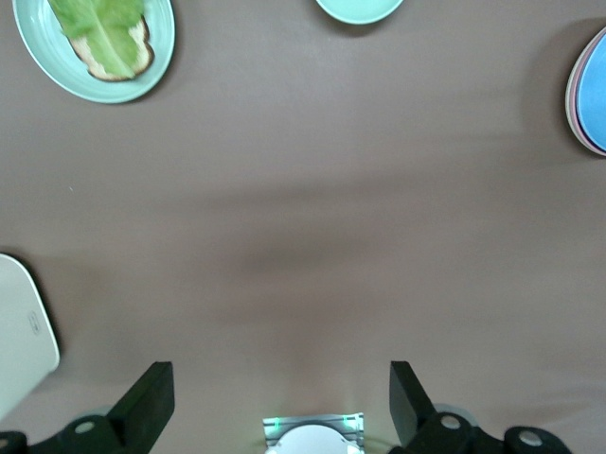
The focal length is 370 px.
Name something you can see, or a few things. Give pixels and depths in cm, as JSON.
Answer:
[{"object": "cream toaster", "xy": [18, 340], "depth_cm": 56.1}]

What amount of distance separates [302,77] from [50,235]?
468 millimetres

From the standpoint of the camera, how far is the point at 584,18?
0.497m

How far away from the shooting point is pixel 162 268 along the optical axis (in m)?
0.604

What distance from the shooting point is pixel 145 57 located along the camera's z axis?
1.603ft

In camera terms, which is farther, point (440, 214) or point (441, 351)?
point (441, 351)

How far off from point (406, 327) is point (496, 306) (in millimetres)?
160

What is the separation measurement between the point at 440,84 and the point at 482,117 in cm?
8.1

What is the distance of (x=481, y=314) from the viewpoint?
0.643 m

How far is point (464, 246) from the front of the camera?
1.971ft

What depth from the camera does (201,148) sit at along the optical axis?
543 millimetres

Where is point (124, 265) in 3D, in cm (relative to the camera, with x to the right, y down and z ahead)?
(-29.9, 5.6, 60.2)

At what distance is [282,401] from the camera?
696 mm

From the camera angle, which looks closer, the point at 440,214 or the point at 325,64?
the point at 325,64

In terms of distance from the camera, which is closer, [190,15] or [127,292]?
[190,15]

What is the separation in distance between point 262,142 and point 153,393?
17.80 inches

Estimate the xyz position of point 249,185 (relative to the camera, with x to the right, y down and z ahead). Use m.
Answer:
(-0.086, -0.069, 0.561)

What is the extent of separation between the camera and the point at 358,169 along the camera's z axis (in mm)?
557
